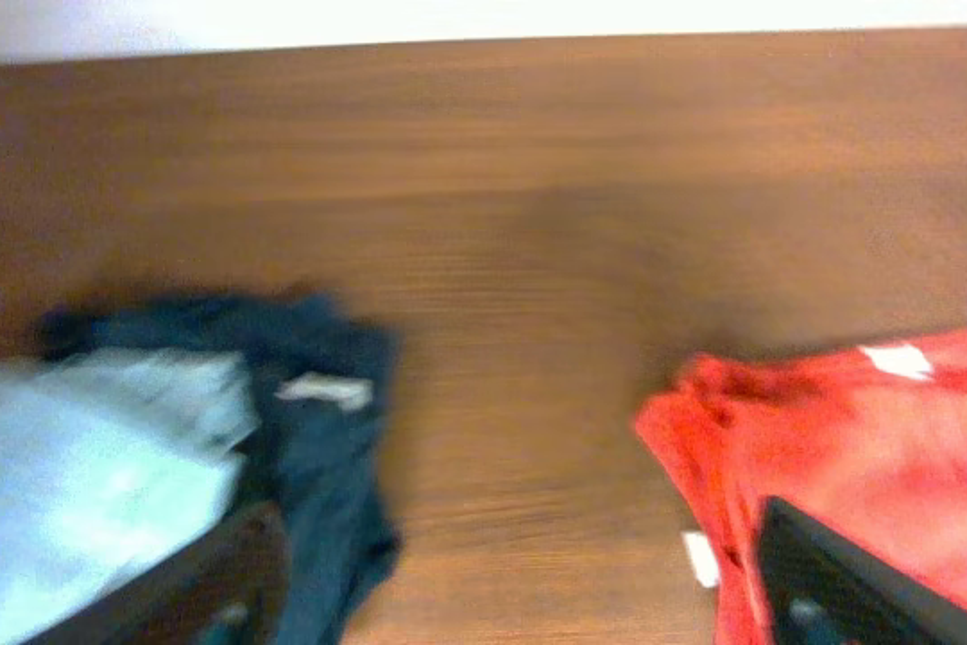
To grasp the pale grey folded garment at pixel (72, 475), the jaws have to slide left.
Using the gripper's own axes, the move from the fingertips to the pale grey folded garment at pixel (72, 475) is 0.253 m left, 0.148 m down and 0.181 m forward.
